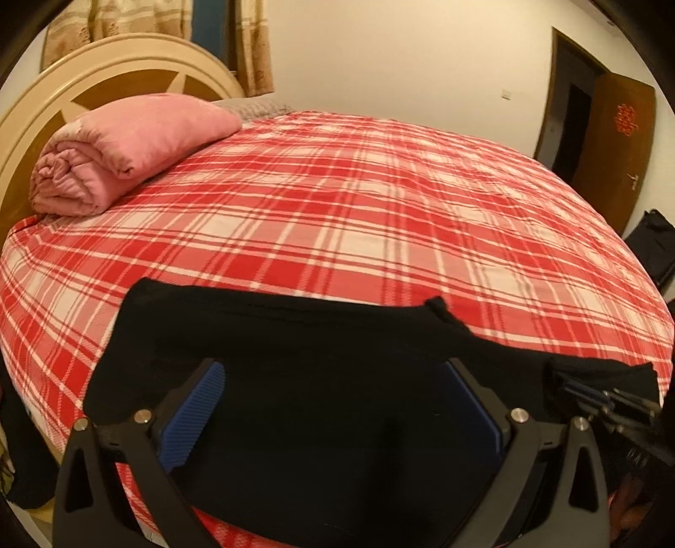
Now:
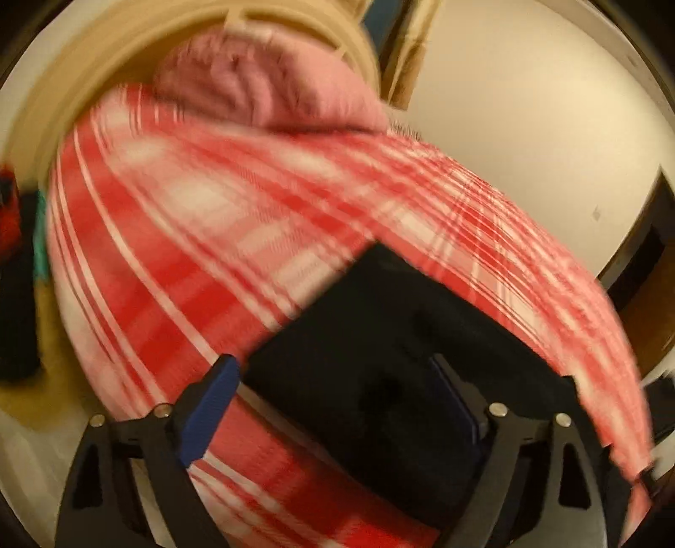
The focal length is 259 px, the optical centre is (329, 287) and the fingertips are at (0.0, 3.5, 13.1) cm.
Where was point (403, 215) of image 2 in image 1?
[208, 220]
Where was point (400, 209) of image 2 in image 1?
[208, 216]
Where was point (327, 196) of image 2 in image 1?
[140, 244]
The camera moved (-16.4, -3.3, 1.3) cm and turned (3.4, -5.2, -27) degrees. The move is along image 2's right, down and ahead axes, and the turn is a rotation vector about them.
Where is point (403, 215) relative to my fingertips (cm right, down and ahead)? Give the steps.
Same point in image 1: (208, 220)
Lens distortion: too large to triangulate
Depth ≈ 29.6 cm
Right of the camera ≈ 8.9 cm
Down from the camera ≈ -8.8 cm
From the fingertips = (right, down, depth) - fingertips = (8.9, -8.8, 29.6) - (0.0, 3.5, 13.1) = (8.9, -12.3, 16.5) cm
Would the fingertips close on that exact spot? no
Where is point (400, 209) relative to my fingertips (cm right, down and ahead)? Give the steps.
Same point in image 1: (208, 216)
Lens distortion: too large to triangulate
Depth ≈ 30.6 cm
Right of the camera ≈ 8.8 cm
Down from the camera ≈ -9.8 cm
From the fingertips = (right, down, depth) - fingertips = (8.8, -9.8, 30.6) - (0.0, 3.5, 13.1) = (8.8, -13.3, 17.5) cm
Would the fingertips close on that exact spot? no
